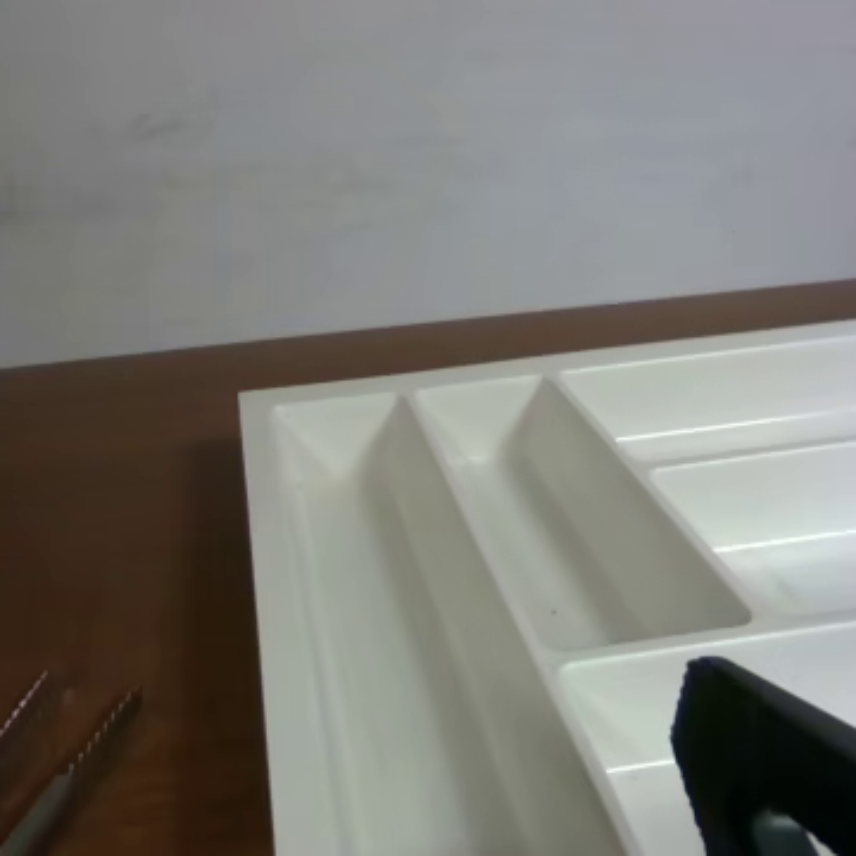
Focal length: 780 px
The gap between the jaw tips and the tray at column 776, row 498 is about 347 mm.
In the left-right direction, the knife at column 63, row 792 is displaced from the claw by 92 mm left.
To point straight at the knife at column 63, row 792, the robot's hand shifts in its camera picture down.
Looking down the gripper's axis, the fingertips are behind the knife at column 63, row 792 by 121 mm.
